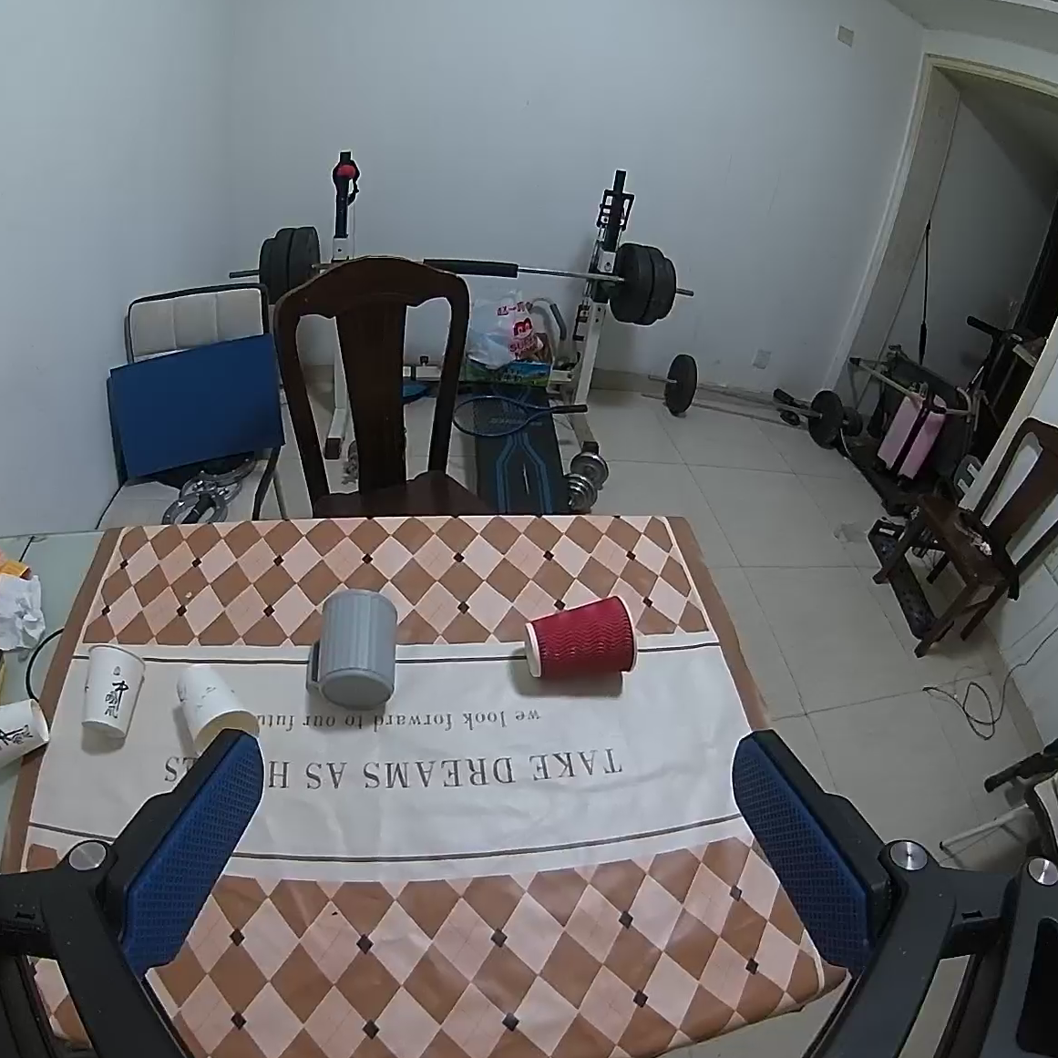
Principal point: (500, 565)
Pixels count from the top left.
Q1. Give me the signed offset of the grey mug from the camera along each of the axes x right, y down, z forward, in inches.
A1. (-5.7, 2.9, 21.9)

